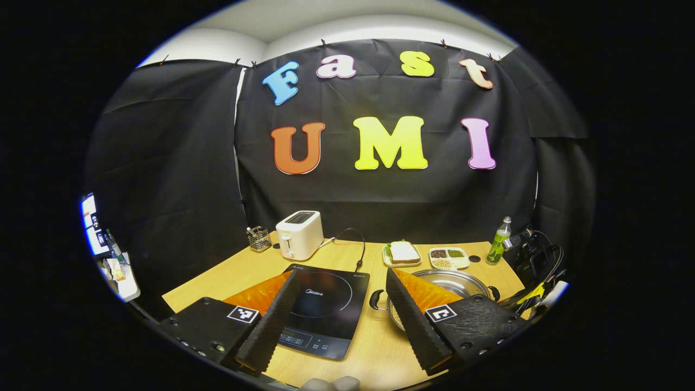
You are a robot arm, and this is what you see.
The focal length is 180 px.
<question>The induction cooktop @ (326,309) is it farther from camera than pixel (425,237)? True or false?</question>
<answer>false</answer>
<question>Compare the depth of pixel (373,100) and pixel (264,302); which is closer to the camera? Answer in a sentence.</question>
<answer>Pixel (264,302) is closest.</answer>
<question>Distance between the induction cooktop @ (326,309) and pixel (422,232) please
Tell me briefly.</question>
<answer>23.2 inches or so.</answer>
<question>Less than 63 inches between the lens and pixel (341,226)? True or false?</question>
<answer>true</answer>
<question>Looking at this photo, what's the depth of pixel (479,189)? Tell me briefly.</question>
<answer>About 25.0 inches.</answer>
<question>So how far away from us is pixel (422,232) in this picture? Answer in a sentence.</question>
<answer>I'd say 28.9 inches.</answer>
<question>Please tell me the depth of pixel (377,80) as seen from the camera. Answer in a sentence.</question>
<answer>It's 26.0 inches away.</answer>
